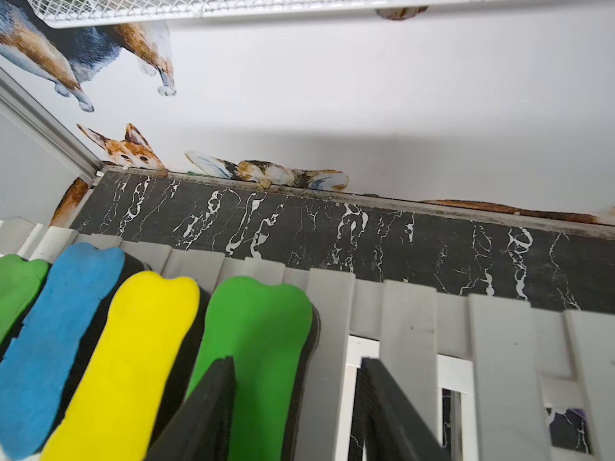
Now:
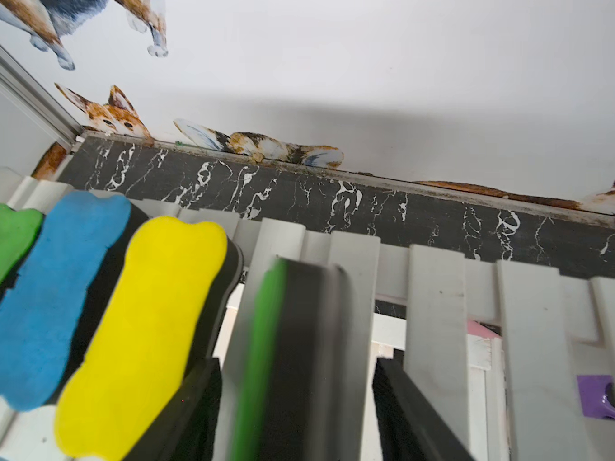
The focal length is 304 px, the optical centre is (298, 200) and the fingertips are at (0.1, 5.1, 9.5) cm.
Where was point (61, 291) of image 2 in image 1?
[57, 342]
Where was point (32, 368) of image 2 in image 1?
[26, 417]
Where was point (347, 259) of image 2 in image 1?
[322, 297]
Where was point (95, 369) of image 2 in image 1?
[75, 425]
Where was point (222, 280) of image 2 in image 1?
[194, 334]
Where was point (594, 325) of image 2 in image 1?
[567, 360]
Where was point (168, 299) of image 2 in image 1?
[143, 356]
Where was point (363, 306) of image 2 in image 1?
[336, 343]
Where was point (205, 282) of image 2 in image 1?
[177, 338]
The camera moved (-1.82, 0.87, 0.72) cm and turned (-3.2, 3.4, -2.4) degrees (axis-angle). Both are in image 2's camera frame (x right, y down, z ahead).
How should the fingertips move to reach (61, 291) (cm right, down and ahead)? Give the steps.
Same point in image 1: (57, 342)
Lens distortion: small
With the camera's turn undone = (57, 342) rotated by (3.2, -3.4, 2.4) degrees = (27, 318)
Shift in x = 27 - 61 = -34 px
Pixels from centre = 27 - 298 = -271 px
Depth = (focal length * move right - pixels from centre * move ahead) / shift = (304 * (-1.82) - (-271) * 0.72) / (-34) = (-553.28 - (-195.12)) / (-34) = -358.16 / (-34) = 10.5 cm
Right of the camera ≈ -8.2 cm
Down from the camera ≈ 2.9 cm
From the fingertips = (right, down, depth) - fingertips = (-8.2, 2.9, 10.5) - (0.1, 5.1, 9.5) = (-8.3, -2.2, 1.0) cm
Is that point where the fingertips would close? no
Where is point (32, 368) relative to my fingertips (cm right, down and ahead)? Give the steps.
Same point in image 1: (26, 417)
Lens distortion: small
With the camera's turn undone = (26, 417) rotated by (3.2, -3.4, 2.4) degrees = (-6, 392)
Shift in x = -6 - 32 = -38 px
Pixels from centre = -6 - 298 = -304 px
Depth = (focal length * move right - pixels from centre * move ahead) / shift = (304 * (-1.82) - (-304) * 0.72) / (-38) = (-553.28 - (-218.88)) / (-38) = -334.4 / (-38) = 8.8 cm
Right of the camera ≈ -7.7 cm
Down from the camera ≈ 4.5 cm
From the fingertips = (right, down, depth) - fingertips = (-7.7, 4.5, 8.8) - (0.1, 5.1, 9.5) = (-7.8, -0.6, -0.7) cm
Is that point where the fingertips would close? no
